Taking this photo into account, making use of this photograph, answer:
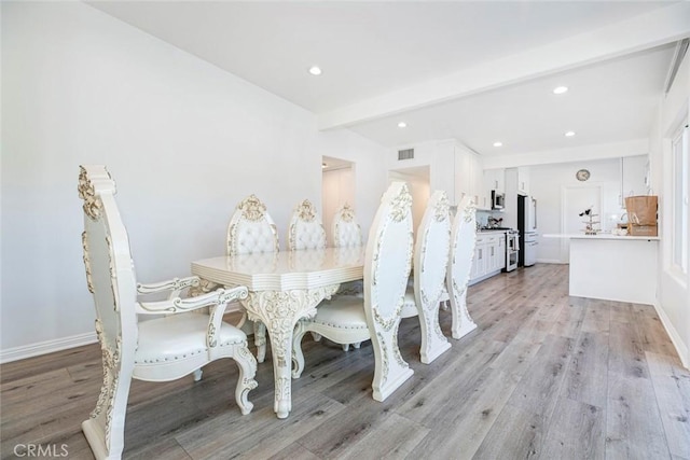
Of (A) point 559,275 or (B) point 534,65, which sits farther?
(A) point 559,275

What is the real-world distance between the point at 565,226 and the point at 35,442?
9.68 m

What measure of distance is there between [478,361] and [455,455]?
1035mm

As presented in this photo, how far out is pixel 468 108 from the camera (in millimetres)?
4047

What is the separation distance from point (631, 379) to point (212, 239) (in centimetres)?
355

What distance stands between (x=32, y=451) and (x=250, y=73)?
338cm

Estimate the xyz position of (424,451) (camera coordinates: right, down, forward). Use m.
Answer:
(0.34, 0.94, 1.32)

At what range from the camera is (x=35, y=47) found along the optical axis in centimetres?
227

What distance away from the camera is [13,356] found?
220 cm

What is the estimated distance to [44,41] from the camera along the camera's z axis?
7.57ft

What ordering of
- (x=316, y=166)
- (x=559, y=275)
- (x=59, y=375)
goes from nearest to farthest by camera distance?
(x=59, y=375)
(x=316, y=166)
(x=559, y=275)

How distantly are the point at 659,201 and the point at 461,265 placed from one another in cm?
273

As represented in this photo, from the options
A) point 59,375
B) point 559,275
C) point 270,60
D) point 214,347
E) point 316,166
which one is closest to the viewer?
point 214,347

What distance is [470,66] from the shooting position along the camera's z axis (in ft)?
10.0

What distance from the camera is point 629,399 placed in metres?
1.74

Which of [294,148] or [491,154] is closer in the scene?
[294,148]

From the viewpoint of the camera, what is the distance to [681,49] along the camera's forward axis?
248 centimetres

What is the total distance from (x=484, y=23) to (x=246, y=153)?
2625 mm

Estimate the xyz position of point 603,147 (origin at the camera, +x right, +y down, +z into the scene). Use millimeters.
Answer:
(4518, -1453, 5465)

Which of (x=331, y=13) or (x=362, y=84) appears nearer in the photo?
(x=331, y=13)

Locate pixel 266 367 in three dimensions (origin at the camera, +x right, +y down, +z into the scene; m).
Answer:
(-0.53, 0.94, 2.14)

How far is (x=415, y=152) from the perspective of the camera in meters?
5.81

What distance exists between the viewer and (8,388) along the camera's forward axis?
184 cm
